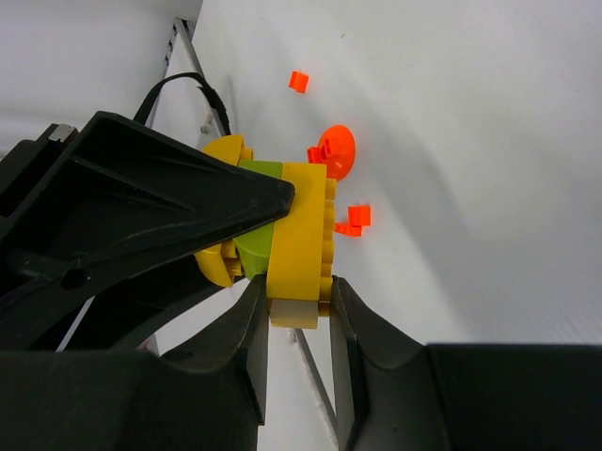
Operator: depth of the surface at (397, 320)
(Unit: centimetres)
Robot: about 27.1 centimetres
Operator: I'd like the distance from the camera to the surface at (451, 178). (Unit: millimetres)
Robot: about 230 millimetres
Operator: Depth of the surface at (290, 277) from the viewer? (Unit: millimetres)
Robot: about 132 millimetres
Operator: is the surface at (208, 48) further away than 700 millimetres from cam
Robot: no
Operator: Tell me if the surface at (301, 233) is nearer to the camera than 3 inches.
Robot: no
